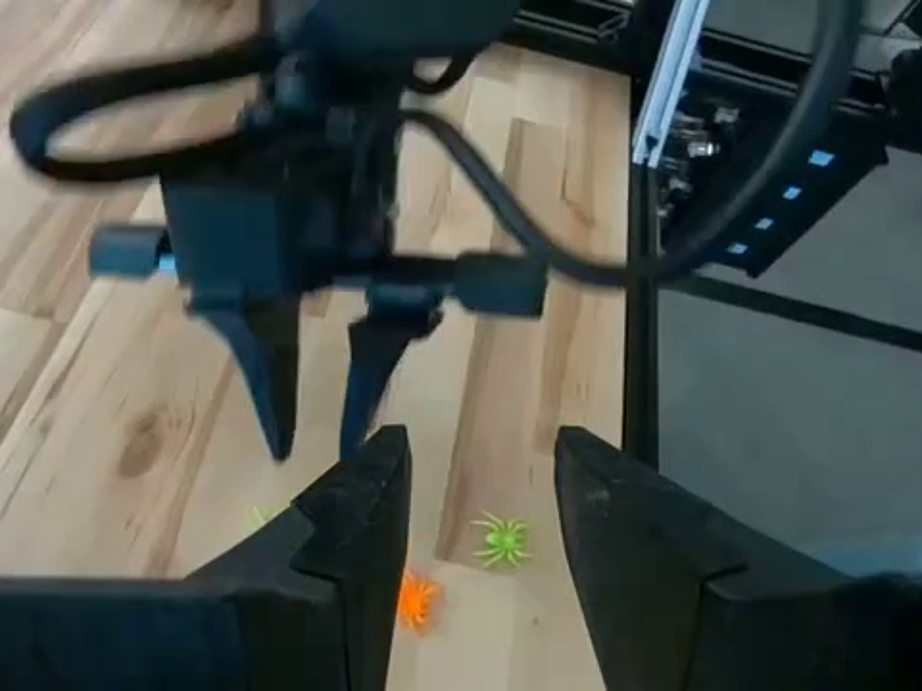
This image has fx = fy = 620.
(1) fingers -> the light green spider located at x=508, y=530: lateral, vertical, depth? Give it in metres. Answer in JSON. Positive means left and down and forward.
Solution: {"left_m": -0.028, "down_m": 0.141, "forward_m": 0.173}
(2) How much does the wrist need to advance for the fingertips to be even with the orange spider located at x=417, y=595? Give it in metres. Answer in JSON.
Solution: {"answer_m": 0.142}
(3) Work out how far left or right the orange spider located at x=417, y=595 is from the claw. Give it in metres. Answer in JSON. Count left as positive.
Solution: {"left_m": 0.018}
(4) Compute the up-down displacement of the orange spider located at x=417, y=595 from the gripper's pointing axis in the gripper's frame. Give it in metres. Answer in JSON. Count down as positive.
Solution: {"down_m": 0.156}
